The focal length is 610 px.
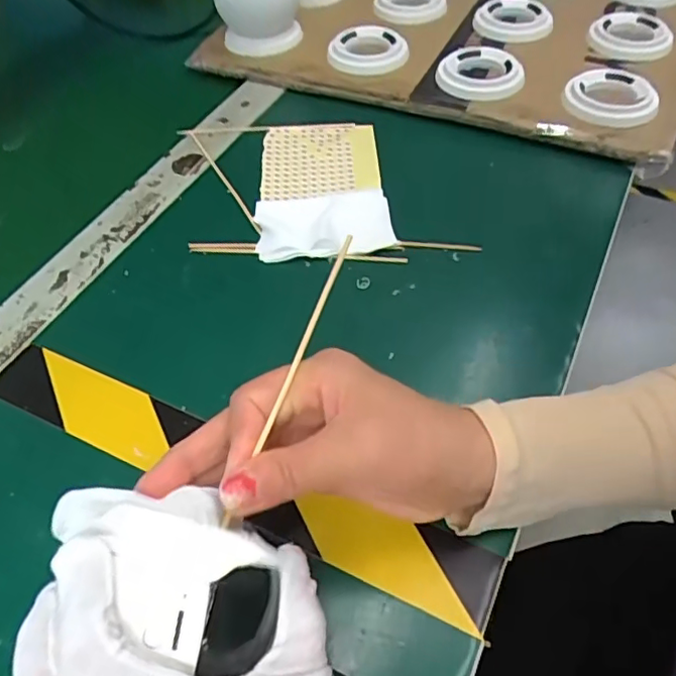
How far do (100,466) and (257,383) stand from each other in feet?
0.430

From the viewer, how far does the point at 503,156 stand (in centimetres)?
48.2

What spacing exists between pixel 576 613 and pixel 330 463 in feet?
1.044

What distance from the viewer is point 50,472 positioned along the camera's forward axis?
0.317m

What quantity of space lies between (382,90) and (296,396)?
0.388 meters

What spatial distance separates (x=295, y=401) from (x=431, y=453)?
0.057m

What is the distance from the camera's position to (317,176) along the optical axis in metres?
0.472

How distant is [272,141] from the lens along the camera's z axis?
502 millimetres

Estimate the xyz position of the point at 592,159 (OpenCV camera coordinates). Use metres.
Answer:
(0.196, -0.137, 0.467)

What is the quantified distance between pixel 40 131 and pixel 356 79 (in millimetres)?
466

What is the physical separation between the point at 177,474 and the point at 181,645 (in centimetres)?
6.4

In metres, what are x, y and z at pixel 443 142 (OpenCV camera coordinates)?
(0.087, -0.161, 0.499)

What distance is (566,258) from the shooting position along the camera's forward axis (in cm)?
50.8

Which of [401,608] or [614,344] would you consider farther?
[614,344]

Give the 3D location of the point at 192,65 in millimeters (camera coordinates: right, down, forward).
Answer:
(-143, -268, 594)

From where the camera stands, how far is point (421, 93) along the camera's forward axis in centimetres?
52.0

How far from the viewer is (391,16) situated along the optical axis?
671 millimetres

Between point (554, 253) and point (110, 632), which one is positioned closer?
point (110, 632)

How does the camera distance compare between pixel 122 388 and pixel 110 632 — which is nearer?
pixel 110 632

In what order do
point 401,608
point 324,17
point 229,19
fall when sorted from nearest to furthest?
point 401,608, point 229,19, point 324,17

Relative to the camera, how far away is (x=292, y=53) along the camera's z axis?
59.2 centimetres

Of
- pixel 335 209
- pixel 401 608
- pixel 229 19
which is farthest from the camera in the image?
pixel 229 19

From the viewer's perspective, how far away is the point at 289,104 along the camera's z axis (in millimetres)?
580
